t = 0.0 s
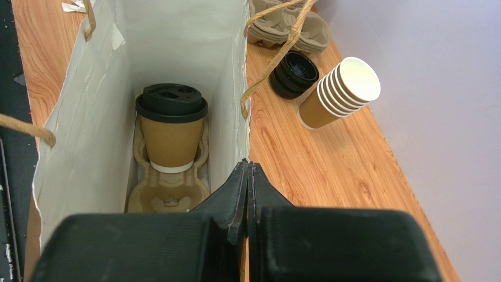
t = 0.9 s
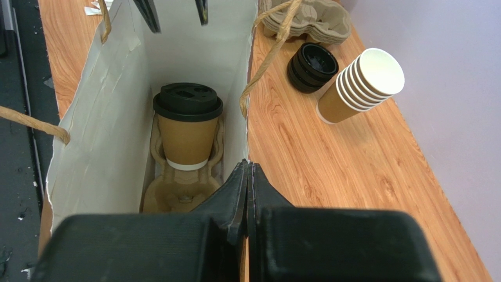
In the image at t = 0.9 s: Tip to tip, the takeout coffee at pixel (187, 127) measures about 11.5 cm.
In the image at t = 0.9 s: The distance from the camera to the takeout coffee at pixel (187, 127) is 29.9 cm.
